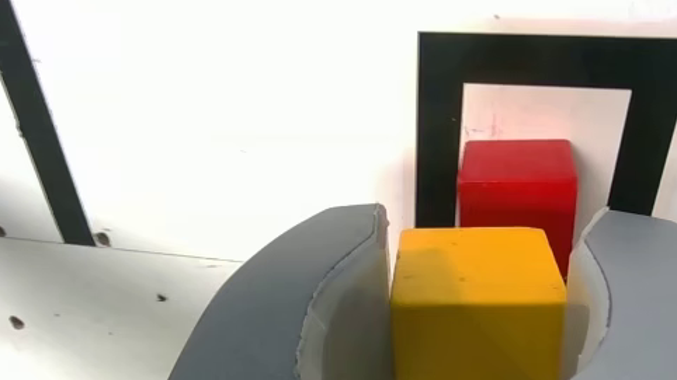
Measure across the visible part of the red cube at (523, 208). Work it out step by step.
True size ≈ 3.9 cm
Opposite edges: (459, 208), (575, 208)
Size in pixels = 575 - 459 = 116 px
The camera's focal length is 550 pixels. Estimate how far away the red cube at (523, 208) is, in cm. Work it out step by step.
Distance = focal length × true size / size in pixels = 550 × 3.9 / 116 = 18.5 cm
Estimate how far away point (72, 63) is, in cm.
23.5
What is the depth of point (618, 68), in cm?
19.7
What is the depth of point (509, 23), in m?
0.196
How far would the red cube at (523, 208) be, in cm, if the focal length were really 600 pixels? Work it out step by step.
Distance = focal length × true size / size in pixels = 600 × 3.9 / 116 = 20.2 cm
